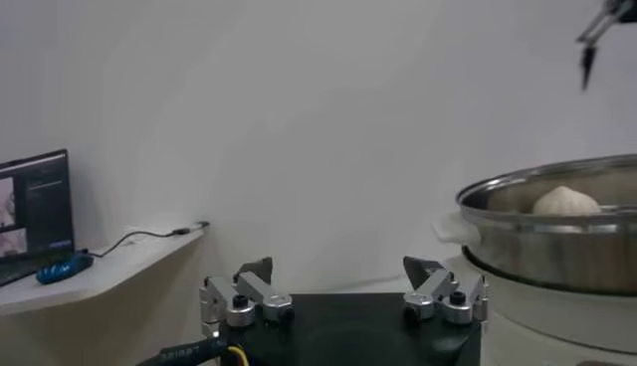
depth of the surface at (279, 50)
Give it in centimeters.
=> 72.0 cm
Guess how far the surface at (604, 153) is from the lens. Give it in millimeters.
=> 678 mm
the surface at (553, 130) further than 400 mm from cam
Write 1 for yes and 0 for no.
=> 1
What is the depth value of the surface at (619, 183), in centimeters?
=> 45.8 cm
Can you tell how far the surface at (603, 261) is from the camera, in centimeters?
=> 26.8 cm
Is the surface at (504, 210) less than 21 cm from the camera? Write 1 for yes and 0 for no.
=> 0
